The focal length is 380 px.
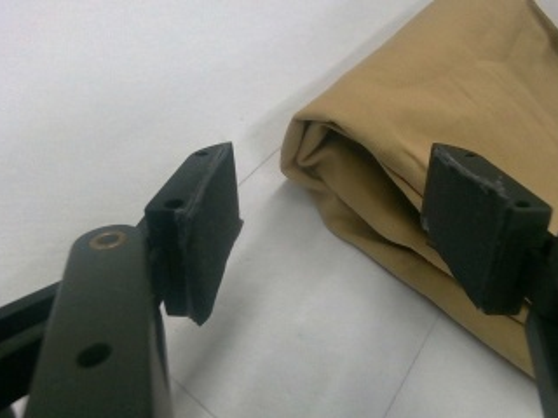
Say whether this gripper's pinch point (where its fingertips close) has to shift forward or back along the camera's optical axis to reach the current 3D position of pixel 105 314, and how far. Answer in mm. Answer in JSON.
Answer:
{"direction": "back", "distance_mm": 47}

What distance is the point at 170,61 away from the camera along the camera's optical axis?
0.574ft

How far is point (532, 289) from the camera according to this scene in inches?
2.93

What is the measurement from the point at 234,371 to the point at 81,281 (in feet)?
0.231

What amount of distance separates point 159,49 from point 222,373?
142mm

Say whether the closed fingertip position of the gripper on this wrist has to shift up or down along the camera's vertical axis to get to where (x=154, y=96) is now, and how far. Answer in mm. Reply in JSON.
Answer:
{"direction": "up", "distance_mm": 43}

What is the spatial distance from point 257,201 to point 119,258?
0.082 meters

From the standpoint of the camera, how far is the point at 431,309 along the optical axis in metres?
0.142

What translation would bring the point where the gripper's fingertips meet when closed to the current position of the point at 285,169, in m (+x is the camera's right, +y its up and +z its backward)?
(-0.010, 0.011, -0.043)

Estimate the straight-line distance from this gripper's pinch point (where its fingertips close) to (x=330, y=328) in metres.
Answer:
0.054

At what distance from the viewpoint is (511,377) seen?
0.444 ft

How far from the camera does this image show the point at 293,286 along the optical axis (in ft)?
0.450

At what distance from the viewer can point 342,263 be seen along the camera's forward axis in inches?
5.68

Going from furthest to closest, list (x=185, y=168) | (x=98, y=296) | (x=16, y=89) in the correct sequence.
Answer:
1. (x=16, y=89)
2. (x=185, y=168)
3. (x=98, y=296)

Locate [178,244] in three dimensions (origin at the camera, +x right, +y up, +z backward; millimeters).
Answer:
(-20, -7, -79)

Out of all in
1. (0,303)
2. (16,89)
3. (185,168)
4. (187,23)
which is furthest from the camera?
(187,23)

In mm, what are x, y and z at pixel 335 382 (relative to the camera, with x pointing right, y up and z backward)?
(19, -58, -125)

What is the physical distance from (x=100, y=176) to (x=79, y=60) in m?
0.060

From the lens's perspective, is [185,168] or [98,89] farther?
[98,89]

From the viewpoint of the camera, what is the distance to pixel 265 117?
170 mm

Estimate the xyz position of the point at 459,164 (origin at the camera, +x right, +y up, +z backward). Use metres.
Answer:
(0.045, 0.011, -0.090)

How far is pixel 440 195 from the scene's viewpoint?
0.098 meters

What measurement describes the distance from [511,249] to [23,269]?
13.8 centimetres

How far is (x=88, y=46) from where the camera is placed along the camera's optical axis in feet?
0.560

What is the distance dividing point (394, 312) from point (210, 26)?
159 millimetres

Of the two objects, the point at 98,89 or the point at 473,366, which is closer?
the point at 473,366

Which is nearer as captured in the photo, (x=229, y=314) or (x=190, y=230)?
(x=190, y=230)
